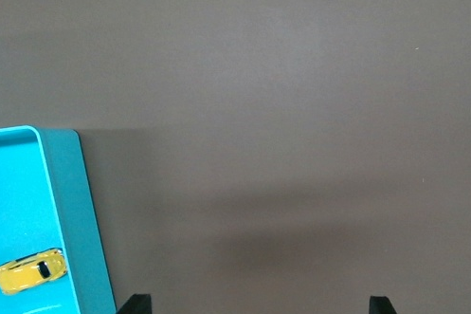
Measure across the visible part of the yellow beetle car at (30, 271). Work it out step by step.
Real span ≈ 4.7 cm
Endpoints: (25, 256), (35, 285)
Apparent span = √((35 - 25)² + (285 - 256)²) = 31 px
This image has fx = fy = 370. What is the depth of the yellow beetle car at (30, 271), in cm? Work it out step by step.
Depth = focal length × real span / apparent span = 370 × 4.7 / 31 = 56.1 cm
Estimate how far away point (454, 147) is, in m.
0.549
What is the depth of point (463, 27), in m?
0.522
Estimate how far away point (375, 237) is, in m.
0.570
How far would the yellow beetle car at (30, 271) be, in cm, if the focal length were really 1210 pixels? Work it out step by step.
Depth = focal length × real span / apparent span = 1210 × 4.7 / 31 = 183.5 cm
